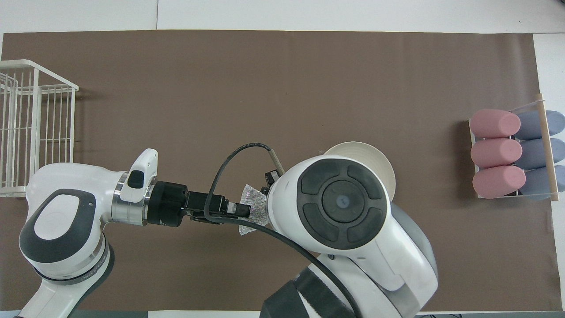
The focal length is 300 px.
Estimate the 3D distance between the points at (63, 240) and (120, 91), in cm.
59.2
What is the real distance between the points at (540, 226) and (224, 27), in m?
1.065
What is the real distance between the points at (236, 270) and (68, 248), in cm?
47.6
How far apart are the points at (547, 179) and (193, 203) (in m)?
0.798
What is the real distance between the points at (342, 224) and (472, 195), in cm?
79.1
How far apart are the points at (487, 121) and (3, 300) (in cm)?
133.9
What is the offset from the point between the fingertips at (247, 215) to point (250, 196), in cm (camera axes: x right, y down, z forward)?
0.3, -3.4, 0.6
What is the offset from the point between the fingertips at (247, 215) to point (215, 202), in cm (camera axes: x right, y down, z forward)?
-4.9, -3.1, -4.5
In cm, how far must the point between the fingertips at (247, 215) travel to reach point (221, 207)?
8.5
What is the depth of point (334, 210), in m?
0.222
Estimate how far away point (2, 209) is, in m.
0.842
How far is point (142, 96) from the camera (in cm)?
87.8
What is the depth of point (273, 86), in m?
0.885
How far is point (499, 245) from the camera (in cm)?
83.6
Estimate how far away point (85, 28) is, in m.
0.911
